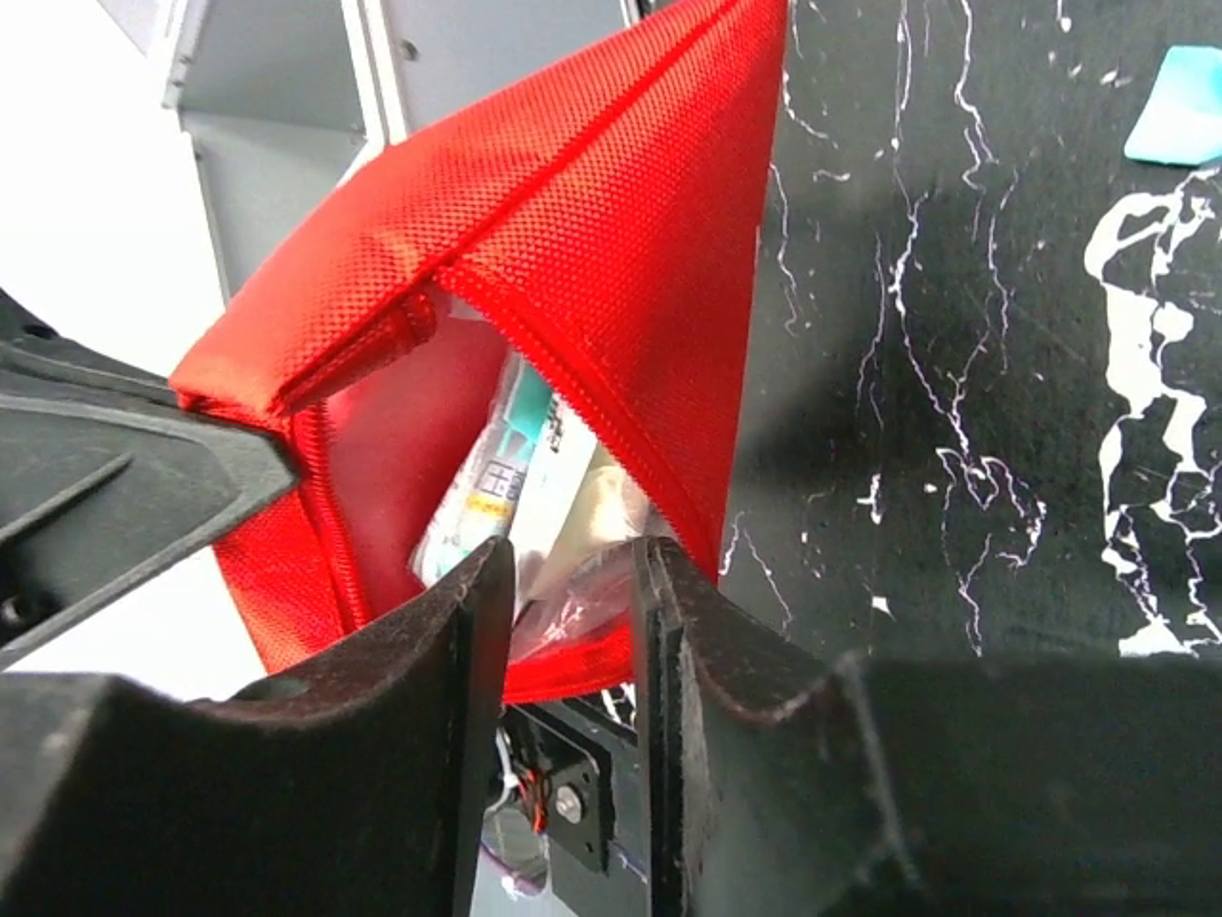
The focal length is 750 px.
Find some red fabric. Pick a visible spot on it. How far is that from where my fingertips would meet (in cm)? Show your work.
Where the fingertips would meet: at (571, 550), depth ≈ 14.9 cm
Red fabric: at (587, 205), depth ≈ 11.5 cm
Forward = object depth - fingertip depth = 11.5 - 14.9 = -3.4 cm
Right of the fingertips ≈ 0.4 cm
Down from the fingertips ≈ -5.7 cm
Total distance = sqrt(forward^2 + right^2 + down^2) = sqrt((-3.4)^2 + 0.4^2 + (-5.7)^2) = 6.6 cm
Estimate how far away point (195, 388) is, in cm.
13.0
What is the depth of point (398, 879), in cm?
6.8
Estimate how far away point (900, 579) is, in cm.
23.5
